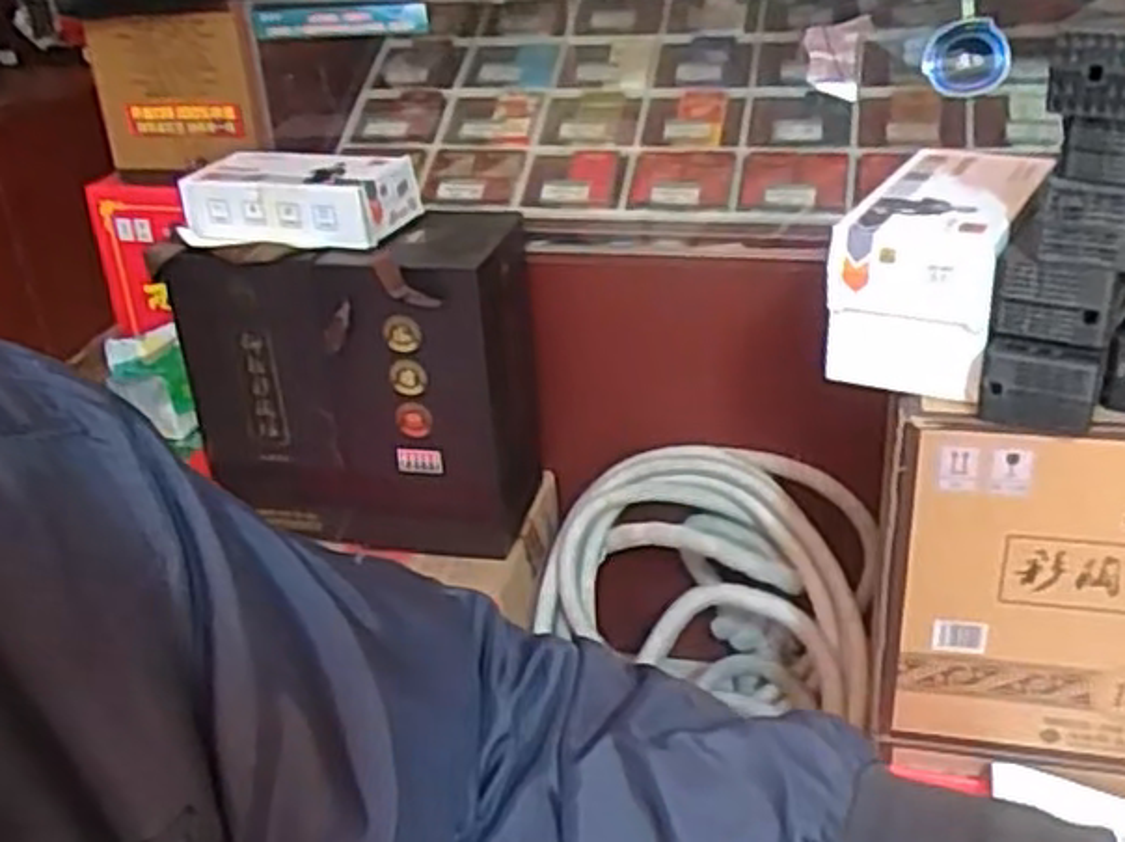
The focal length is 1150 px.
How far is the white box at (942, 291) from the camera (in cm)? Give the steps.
Opposite edges: (939, 148), (939, 399)
Actual size ~ 20.6 cm
Size in the image = 399 - 148 = 251 px
Distance = focal length * actual size / size in the image = 1150 * 20.6 / 251 = 94.4 cm
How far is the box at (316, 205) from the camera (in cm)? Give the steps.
Opposite edges: (179, 198), (422, 202)
Actual size ~ 26.5 cm
Size in the image = sqrt((422 - 179)**2 + (202 - 198)**2) = 243 px
Distance = focal length * actual size / size in the image = 1150 * 26.5 / 243 = 125.4 cm
